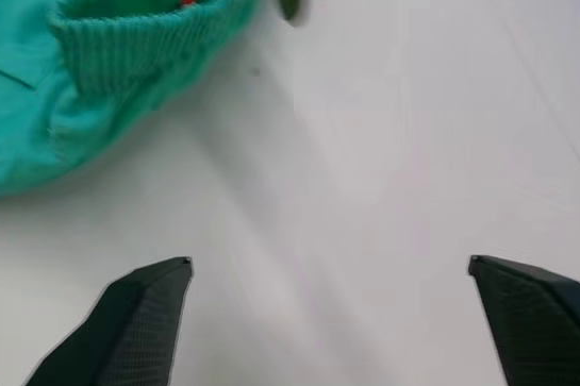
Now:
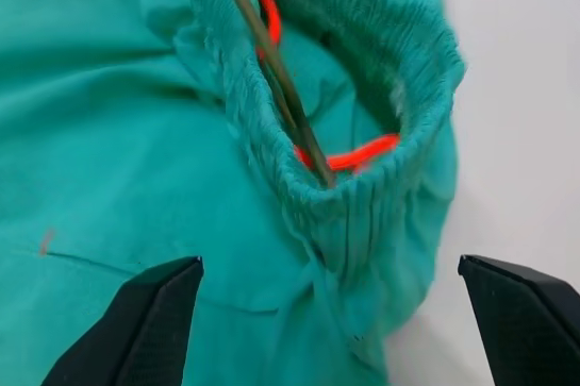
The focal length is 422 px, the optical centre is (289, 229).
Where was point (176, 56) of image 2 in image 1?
out of view
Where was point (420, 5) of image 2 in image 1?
out of view
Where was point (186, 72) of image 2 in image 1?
out of view
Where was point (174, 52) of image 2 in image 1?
out of view
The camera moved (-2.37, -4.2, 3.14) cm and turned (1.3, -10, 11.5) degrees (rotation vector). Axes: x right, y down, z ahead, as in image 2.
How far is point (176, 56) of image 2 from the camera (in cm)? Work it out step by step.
In image 1: out of view, so can't triangulate
Depth by eye ≈ 18.5 cm
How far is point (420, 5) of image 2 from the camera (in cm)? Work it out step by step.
In image 1: out of view, so can't triangulate
Depth by eye ≈ 12.2 cm
